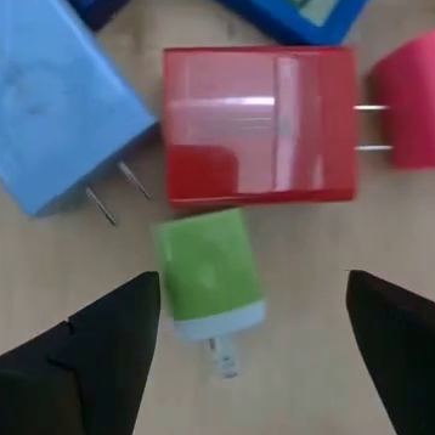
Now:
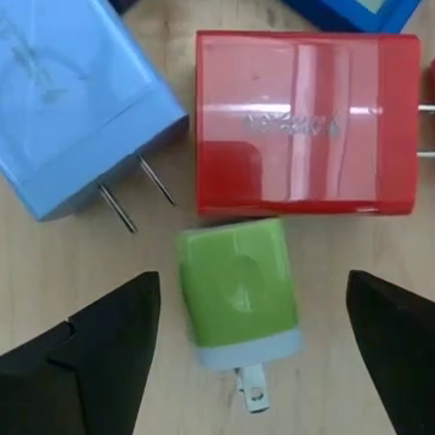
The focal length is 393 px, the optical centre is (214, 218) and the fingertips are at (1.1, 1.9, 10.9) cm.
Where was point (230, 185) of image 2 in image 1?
[198, 181]
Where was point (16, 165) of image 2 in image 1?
[8, 168]
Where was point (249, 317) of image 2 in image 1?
[218, 292]
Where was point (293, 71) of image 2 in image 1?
[249, 81]
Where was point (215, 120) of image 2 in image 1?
[183, 126]
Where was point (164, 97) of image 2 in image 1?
[136, 107]
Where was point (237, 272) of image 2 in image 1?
[206, 255]
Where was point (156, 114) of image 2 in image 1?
[129, 121]
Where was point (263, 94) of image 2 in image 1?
[224, 101]
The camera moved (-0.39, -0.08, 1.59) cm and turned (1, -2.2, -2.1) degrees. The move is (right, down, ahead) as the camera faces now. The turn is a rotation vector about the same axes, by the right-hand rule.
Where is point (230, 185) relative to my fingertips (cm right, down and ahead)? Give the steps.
In image 1: (198, 181)
Lens distortion: small
With the camera's turn undone = (198, 181) rotated by (-1, 2.2, 2.1) degrees = (214, 188)
Disparity in x = 214 - 230 = -16 px
Pixels from centre = 214 - 214 = 0 px
Depth = (focal length * move right - pixels from centre * move ahead) / disparity = (393 * (-0.39) - 0 * 1.59) / (-16) = (-153.27 - 0) / (-16) = -153.27 / (-16) = 9.6 cm
Right of the camera = (x - centre x) * depth / focal length = (230 - 214) * 9.6 / 393 = 0.4 cm
Down from the camera = (y - centre y) * depth / focal length = (185 - 218) * 9.6 / 393 = -0.8 cm
Offset = (right, down, depth) - fingertips = (0.4, -0.8, 9.6) - (1.1, 1.9, 10.9) = (-0.7, -2.7, -1.3) cm
Would the fingertips close on that exact spot? no
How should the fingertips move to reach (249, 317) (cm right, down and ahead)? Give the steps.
In image 1: (218, 292)
Lens distortion: small
With the camera's turn undone = (218, 292) rotated by (-1, 2.2, 2.1) degrees = (230, 300)
Disparity in x = 230 - 249 = -19 px
Pixels from centre = 230 - 214 = 16 px
Depth = (focal length * move right - pixels from centre * move ahead) / disparity = (393 * (-0.39) - 16 * 1.59) / (-19) = (-153.27 - 25.44) / (-19) = -178.71 / (-19) = 9.4 cm
Right of the camera = (x - centre x) * depth / focal length = (249 - 214) * 9.4 / 393 = 0.8 cm
Down from the camera = (y - centre y) * depth / focal length = (317 - 218) * 9.4 / 393 = 2.4 cm
Offset = (right, down, depth) - fingertips = (0.8, 2.4, 9.4) - (1.1, 1.9, 10.9) = (-0.3, 0.5, -1.5) cm
Would the fingertips close on that exact spot? yes
